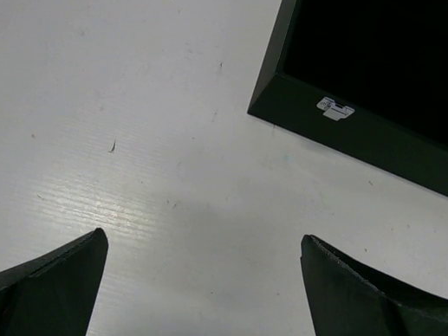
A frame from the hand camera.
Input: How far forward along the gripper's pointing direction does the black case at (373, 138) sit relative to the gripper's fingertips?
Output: 17.7 centimeters
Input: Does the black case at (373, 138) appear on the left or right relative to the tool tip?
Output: right
